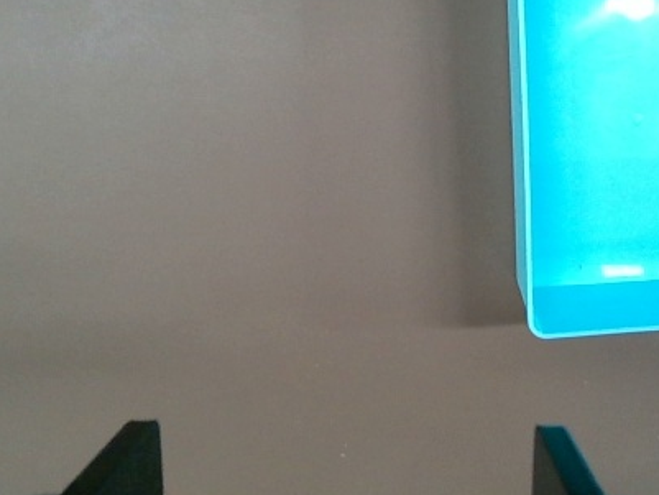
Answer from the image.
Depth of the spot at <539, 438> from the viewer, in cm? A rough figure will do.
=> 14
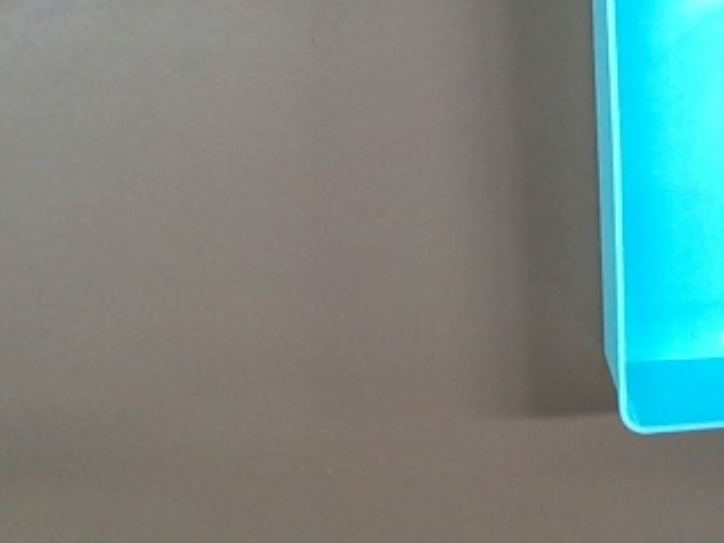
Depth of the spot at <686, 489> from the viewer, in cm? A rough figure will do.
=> 60
